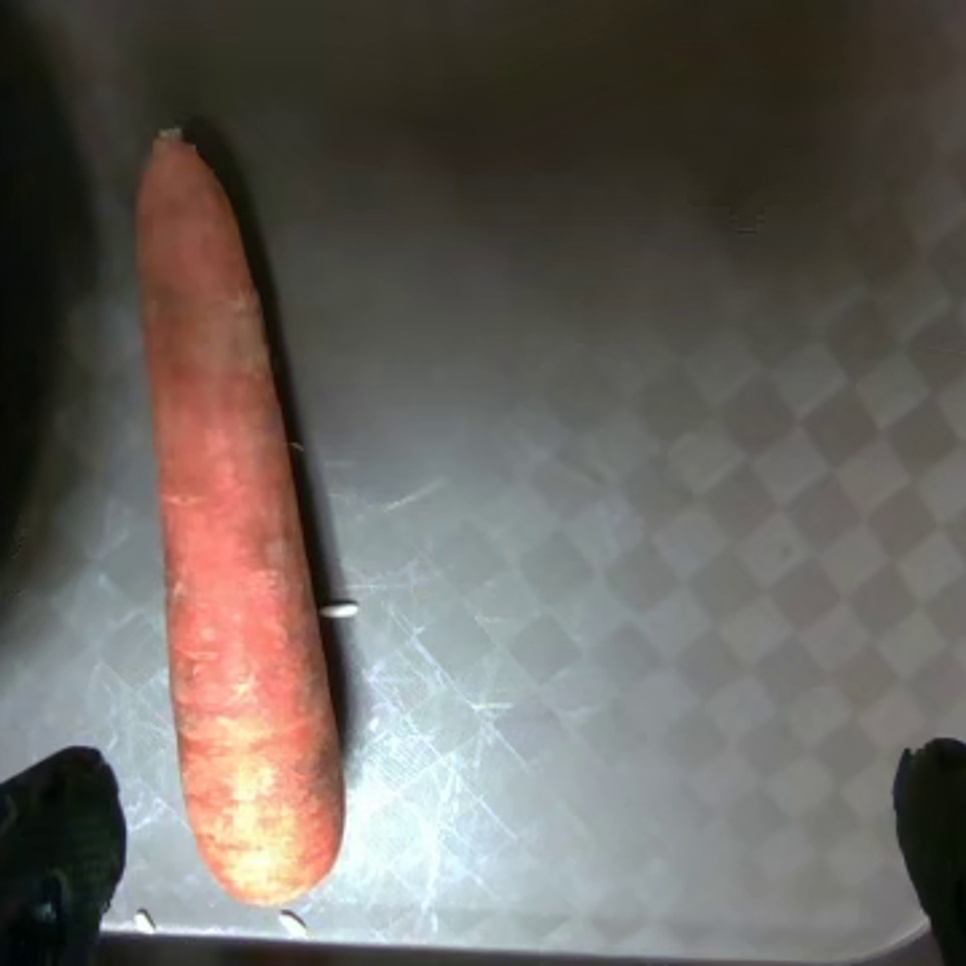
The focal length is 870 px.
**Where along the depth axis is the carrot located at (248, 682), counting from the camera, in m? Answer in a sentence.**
The camera sees the carrot located at (248, 682) at a depth of 0.147 m.

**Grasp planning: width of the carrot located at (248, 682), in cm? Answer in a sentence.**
Width-wise, the carrot located at (248, 682) comes in at 2.2 cm.

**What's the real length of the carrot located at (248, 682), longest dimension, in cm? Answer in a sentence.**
In real life, the carrot located at (248, 682) is about 13.2 cm long.

